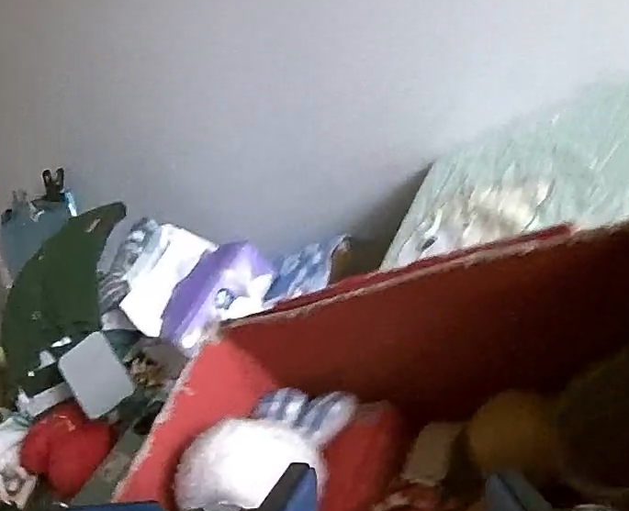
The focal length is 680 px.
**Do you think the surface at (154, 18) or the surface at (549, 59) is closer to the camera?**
The surface at (549, 59).

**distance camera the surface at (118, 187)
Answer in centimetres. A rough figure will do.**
88cm.

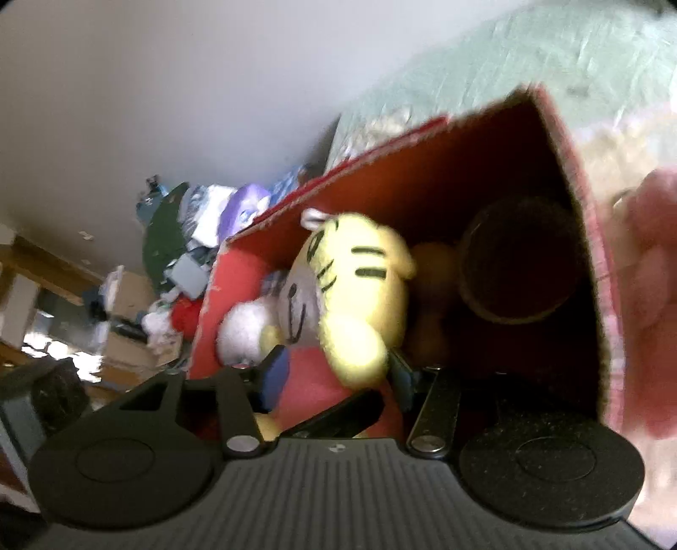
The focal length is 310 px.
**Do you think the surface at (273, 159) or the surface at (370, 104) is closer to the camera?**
The surface at (370, 104).

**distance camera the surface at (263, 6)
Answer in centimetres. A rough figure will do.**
37cm.

